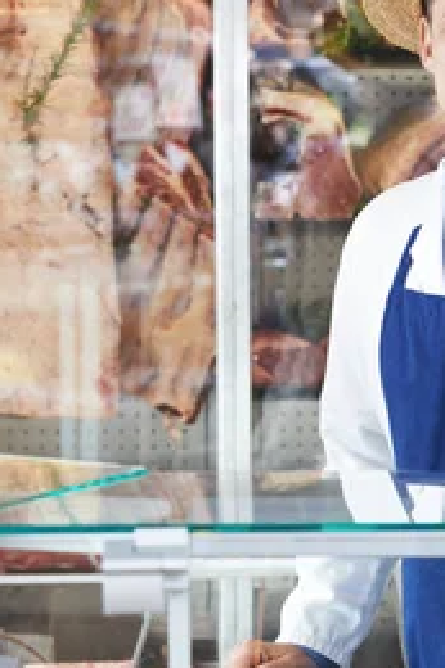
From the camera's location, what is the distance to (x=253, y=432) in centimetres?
540

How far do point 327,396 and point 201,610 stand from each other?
1.73 meters

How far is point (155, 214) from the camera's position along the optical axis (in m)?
5.39

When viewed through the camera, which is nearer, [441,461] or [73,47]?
[441,461]

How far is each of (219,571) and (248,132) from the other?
3.47 metres

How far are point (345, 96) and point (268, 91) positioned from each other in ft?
0.64

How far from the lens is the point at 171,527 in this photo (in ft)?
6.31

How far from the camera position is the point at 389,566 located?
79.9 inches

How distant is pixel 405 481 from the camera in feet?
7.39

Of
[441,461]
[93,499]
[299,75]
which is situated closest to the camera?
[93,499]

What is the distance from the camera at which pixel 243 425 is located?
539 cm

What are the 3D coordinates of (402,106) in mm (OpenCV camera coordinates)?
(457, -577, 5385)

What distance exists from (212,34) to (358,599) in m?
3.34

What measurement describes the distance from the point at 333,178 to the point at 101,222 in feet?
1.96

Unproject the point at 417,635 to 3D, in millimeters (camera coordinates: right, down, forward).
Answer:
(205, 317, 2191)

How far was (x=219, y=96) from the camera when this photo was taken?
536 centimetres

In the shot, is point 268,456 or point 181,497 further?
point 268,456

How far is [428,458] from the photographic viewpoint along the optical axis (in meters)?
3.63

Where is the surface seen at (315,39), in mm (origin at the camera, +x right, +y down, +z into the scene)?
(233, -737, 5348)

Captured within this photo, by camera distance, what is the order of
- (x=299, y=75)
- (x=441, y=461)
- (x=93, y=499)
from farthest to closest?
1. (x=299, y=75)
2. (x=441, y=461)
3. (x=93, y=499)

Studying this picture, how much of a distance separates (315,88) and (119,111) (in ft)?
1.63

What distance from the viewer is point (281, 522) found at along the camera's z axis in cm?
193

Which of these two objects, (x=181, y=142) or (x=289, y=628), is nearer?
(x=289, y=628)
